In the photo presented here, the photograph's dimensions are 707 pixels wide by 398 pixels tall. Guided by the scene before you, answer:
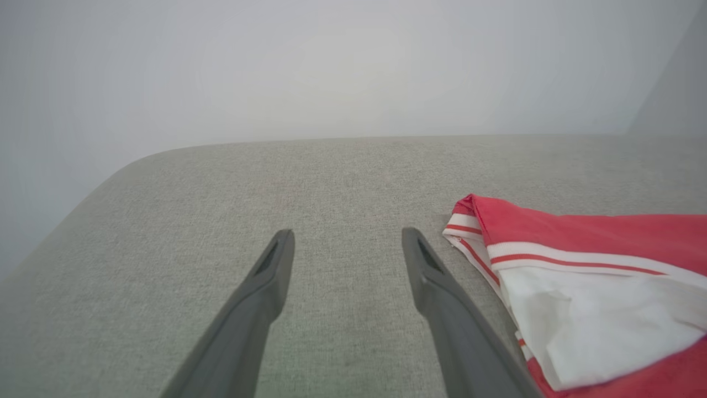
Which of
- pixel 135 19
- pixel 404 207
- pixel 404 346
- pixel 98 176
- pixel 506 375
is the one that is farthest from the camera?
pixel 98 176

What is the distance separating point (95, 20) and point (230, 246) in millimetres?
485

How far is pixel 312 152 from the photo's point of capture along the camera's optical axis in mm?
349

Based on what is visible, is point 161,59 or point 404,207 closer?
point 404,207

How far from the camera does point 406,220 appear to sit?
0.235 meters

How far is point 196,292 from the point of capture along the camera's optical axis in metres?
0.188

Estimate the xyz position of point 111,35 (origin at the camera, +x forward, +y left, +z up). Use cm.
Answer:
(42.5, 39.7, 25.6)

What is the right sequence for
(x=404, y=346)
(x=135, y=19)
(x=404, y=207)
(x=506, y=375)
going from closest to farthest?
(x=506, y=375), (x=404, y=346), (x=404, y=207), (x=135, y=19)

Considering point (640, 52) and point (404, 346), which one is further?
point (640, 52)

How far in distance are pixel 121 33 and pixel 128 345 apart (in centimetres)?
50.3

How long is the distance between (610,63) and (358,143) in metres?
0.568

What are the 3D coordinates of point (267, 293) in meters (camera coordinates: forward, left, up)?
(0.075, 0.024, -0.029)

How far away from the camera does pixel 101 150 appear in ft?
1.761

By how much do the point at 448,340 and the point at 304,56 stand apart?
0.502 m

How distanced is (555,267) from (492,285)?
41 mm

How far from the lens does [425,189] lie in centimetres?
26.7

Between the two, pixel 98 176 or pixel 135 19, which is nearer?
pixel 135 19

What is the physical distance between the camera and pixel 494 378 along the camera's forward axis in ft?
0.170

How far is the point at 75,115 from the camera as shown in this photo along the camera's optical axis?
19.31 inches

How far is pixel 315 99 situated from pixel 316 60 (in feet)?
0.226

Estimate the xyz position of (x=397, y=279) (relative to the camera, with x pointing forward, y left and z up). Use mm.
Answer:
(190, -31, -63)

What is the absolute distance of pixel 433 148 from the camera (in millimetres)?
338

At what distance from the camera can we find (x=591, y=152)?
317 millimetres
